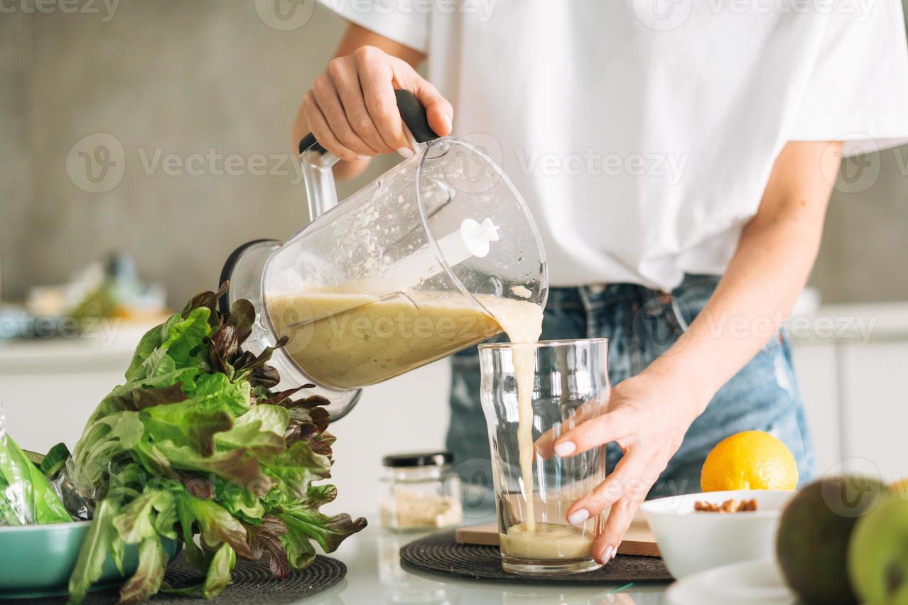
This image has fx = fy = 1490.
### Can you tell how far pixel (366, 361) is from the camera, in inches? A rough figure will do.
Close to 43 inches.

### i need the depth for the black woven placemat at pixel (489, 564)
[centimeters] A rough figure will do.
107 centimeters or so.

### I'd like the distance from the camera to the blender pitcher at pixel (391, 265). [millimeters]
It's roughly 1044 millimeters from the lens.

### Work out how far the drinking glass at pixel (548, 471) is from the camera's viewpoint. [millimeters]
Somewhere near 1024 millimeters.

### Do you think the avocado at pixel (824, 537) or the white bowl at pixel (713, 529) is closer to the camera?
It looks like the avocado is nearer.

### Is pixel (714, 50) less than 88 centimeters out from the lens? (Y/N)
N

